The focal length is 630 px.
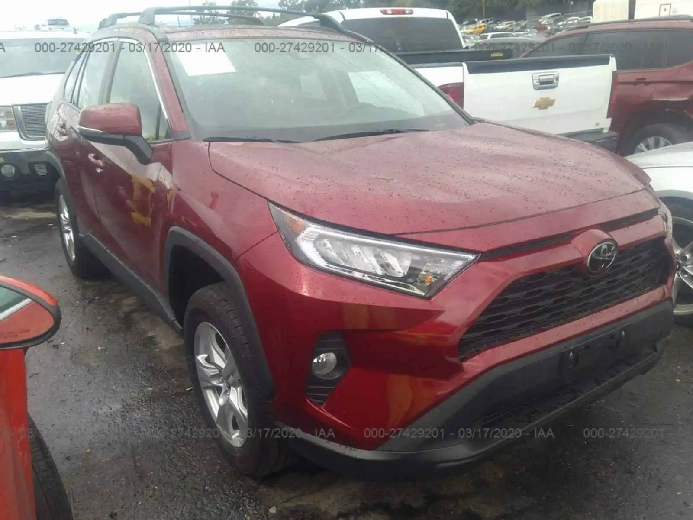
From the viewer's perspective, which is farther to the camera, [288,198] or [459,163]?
[459,163]

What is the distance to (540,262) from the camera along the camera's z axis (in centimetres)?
201

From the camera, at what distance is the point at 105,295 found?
4710mm

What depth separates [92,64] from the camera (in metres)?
4.18

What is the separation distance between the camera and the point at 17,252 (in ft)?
19.2

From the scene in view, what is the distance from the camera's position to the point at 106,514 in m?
2.50

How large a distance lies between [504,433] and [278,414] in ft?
2.50

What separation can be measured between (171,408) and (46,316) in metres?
1.81

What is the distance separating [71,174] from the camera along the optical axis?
13.8ft

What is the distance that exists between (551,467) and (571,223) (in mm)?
1141

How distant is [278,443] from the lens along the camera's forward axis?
230 centimetres

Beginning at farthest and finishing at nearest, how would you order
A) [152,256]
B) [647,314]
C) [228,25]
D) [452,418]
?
[228,25], [152,256], [647,314], [452,418]

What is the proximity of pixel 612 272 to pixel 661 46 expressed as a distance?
548 cm

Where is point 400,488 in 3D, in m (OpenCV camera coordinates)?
(0.22, 0.94, 2.58)

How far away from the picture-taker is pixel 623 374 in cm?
238

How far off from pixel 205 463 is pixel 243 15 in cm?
311

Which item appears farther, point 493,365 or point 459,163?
point 459,163

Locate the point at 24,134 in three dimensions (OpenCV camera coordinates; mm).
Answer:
(-3545, -1386, 7045)

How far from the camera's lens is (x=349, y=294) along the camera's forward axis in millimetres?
1889

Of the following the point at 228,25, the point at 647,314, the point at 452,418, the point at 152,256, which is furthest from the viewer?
the point at 228,25

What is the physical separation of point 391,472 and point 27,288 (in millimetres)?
1193

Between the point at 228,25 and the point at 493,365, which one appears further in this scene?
the point at 228,25

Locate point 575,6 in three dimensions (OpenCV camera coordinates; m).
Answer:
(23.12, -25.64, 64.11)
